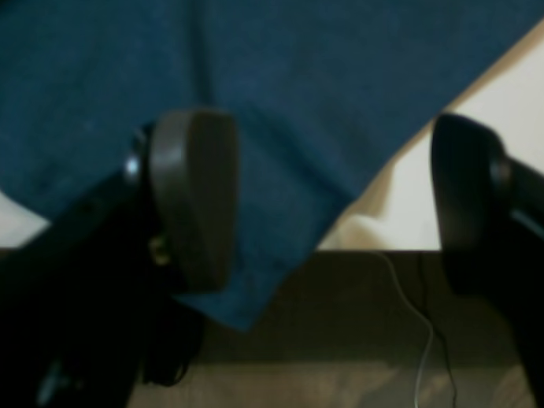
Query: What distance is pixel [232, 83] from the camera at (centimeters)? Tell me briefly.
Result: I'd say 16.1cm.
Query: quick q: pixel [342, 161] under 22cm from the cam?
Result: yes
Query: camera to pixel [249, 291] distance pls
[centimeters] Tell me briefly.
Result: Close to 18.0cm.
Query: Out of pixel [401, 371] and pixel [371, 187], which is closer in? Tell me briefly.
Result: That's pixel [371, 187].
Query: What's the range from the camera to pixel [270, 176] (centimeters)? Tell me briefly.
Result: About 16.7cm.
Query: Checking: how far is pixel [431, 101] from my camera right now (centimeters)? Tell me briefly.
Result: 16.0cm from the camera.
